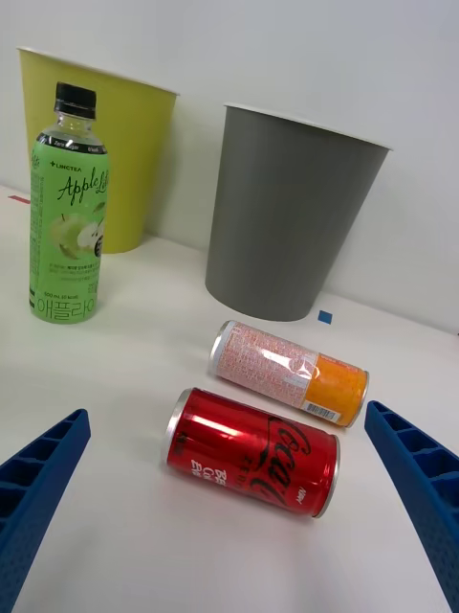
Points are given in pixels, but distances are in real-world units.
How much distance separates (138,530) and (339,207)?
14.05 inches

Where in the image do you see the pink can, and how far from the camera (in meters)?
(290, 373), 0.314 meters

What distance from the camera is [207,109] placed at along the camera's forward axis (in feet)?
1.85

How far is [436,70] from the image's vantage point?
1.554 feet

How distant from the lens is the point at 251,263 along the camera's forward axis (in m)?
0.45

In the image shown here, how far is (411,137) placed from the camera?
50.5 centimetres

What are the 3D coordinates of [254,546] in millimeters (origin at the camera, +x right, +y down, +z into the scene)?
(16, 140, 218)

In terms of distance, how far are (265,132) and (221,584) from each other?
0.37 metres

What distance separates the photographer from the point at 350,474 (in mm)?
284

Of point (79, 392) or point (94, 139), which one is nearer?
point (79, 392)

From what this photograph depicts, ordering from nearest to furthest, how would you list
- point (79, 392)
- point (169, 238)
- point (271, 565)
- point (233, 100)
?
1. point (271, 565)
2. point (79, 392)
3. point (233, 100)
4. point (169, 238)

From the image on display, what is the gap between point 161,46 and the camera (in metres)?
0.55

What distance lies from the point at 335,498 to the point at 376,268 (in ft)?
1.35

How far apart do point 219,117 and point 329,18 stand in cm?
18.8

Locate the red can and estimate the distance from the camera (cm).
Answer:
(252, 451), 22.3 cm

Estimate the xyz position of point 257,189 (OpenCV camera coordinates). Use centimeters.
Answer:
(3.2, -12.8, 40.7)

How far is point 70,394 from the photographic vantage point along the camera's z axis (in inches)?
11.38

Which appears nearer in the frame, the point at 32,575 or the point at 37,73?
the point at 32,575

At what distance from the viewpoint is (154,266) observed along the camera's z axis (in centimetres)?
54.5
